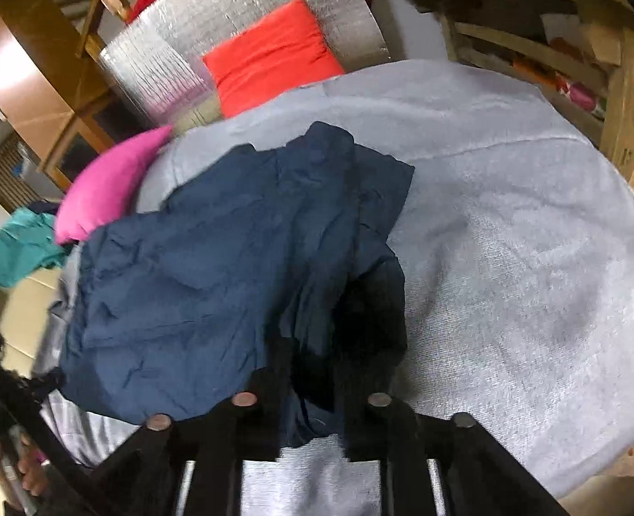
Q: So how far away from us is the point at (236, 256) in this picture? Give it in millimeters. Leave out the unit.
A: 213
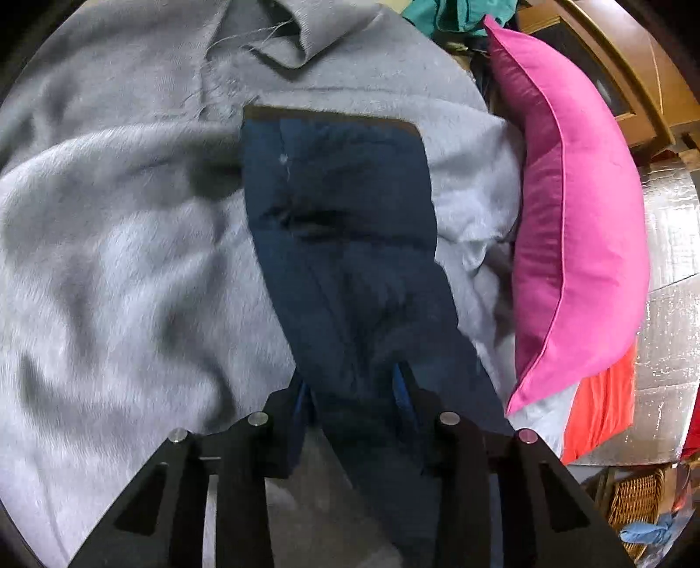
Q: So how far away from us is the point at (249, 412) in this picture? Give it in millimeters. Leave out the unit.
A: 93
